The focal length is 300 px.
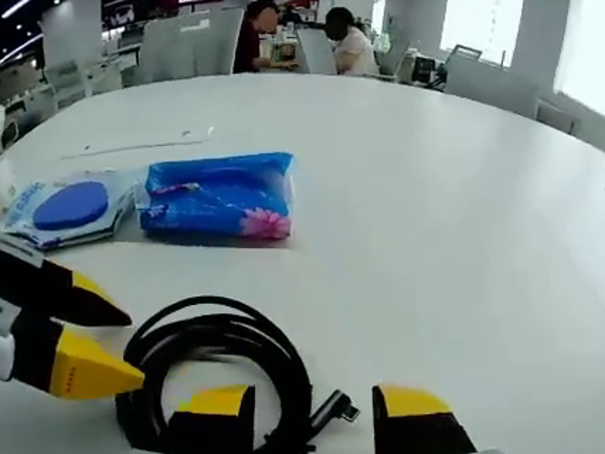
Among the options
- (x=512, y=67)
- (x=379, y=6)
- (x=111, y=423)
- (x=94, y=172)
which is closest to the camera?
(x=111, y=423)

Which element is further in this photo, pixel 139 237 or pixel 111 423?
pixel 139 237

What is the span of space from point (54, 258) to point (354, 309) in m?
0.283

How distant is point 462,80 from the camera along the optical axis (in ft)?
3.601

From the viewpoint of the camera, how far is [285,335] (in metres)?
0.168

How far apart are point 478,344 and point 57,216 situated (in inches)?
16.30

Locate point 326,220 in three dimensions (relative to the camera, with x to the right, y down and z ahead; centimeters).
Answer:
(2.2, -0.6, 27.3)

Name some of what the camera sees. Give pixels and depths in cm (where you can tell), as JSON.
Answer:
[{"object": "tissue pack", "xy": [214, 196], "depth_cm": 24.3}, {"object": "cable", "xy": [218, 369]}]

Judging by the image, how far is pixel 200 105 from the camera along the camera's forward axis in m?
0.580

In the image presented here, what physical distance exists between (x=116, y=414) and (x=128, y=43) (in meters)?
4.180

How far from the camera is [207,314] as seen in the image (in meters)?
0.189

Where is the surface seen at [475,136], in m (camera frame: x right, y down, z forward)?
(0.360, -0.197, 0.535)

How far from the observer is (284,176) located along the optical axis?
0.824ft

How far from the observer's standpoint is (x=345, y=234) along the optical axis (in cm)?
25.8

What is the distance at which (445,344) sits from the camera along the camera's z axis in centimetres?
17.4

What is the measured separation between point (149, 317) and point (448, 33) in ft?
13.768

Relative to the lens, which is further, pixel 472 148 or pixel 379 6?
pixel 379 6

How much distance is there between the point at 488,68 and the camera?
108.4cm
